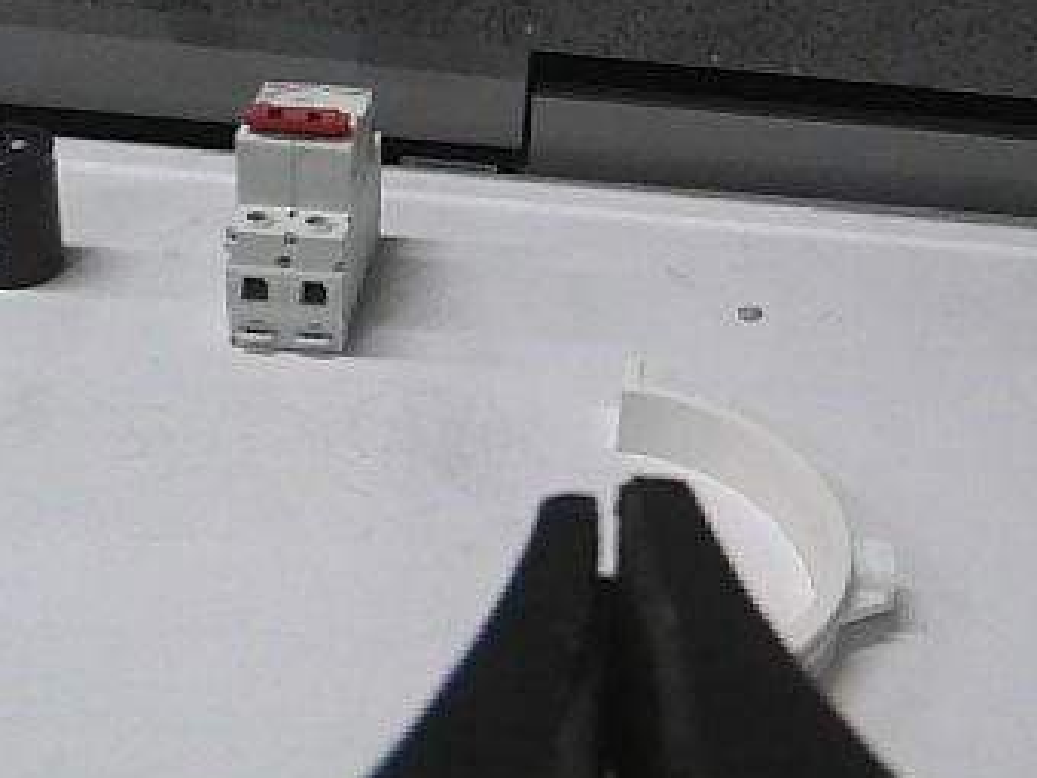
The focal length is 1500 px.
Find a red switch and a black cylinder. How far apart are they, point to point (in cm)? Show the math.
Red switch: at (297, 215), depth ≈ 45.7 cm
Black cylinder: at (10, 202), depth ≈ 46.9 cm
Difference in the image plane ≈ 9.1 cm
Depth difference = 46.9 − 45.7 = 1.2 cm
Total distance = √(difference in the image plane² + depth difference²) = √(9.1² + 1.2²) = 9.2 cm
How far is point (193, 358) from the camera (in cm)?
46.2
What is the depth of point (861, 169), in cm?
59.4
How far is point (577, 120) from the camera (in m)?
0.59
